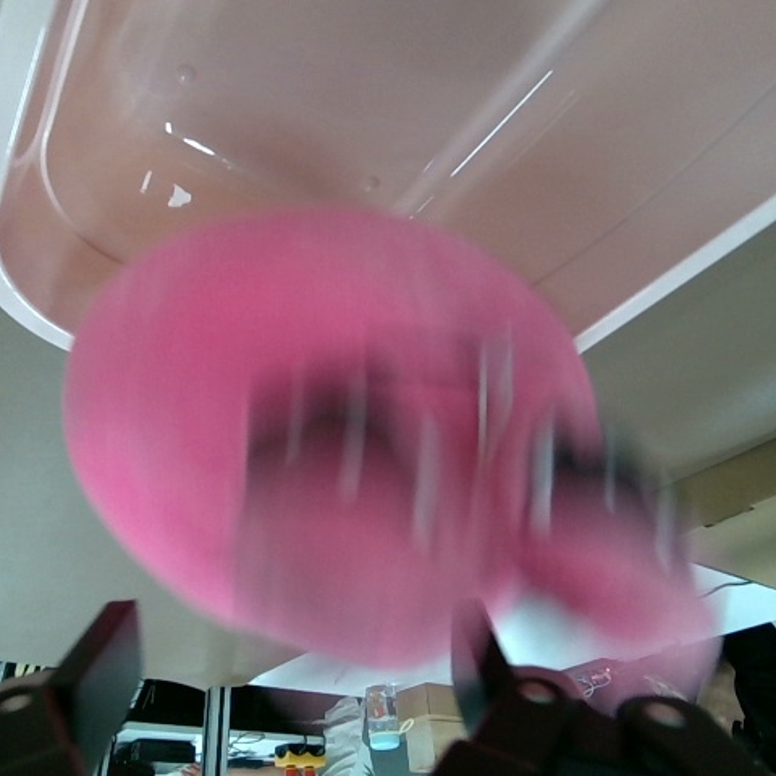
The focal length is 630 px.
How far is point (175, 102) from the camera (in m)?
0.309
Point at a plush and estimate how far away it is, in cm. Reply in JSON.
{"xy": [296, 641], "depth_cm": 15.9}
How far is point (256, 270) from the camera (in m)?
0.197
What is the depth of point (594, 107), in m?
0.299
